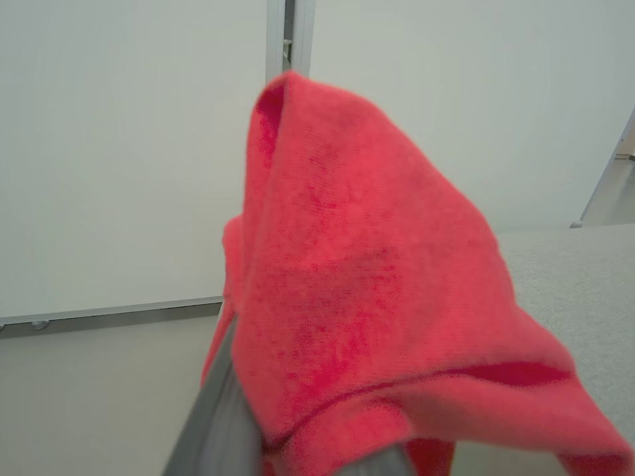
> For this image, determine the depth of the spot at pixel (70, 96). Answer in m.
Maybe 0.486 m.
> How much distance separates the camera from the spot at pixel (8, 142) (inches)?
Looks like 18.9 in.
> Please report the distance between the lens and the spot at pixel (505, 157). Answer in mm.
I'd estimate 825 mm.
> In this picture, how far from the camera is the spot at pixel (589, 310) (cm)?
Close to 40.3 cm.
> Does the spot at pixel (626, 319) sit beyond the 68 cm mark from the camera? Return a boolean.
False
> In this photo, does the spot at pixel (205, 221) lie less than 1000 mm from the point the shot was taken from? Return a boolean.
True
